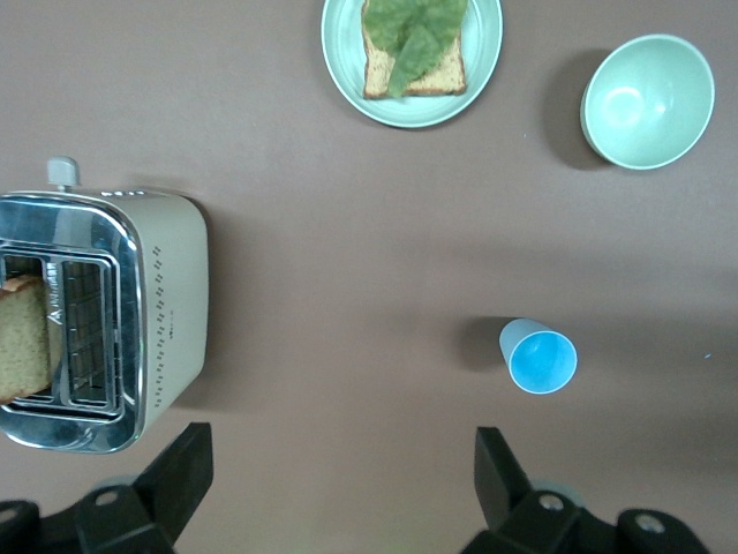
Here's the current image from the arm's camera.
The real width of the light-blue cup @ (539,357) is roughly 9.2 cm.
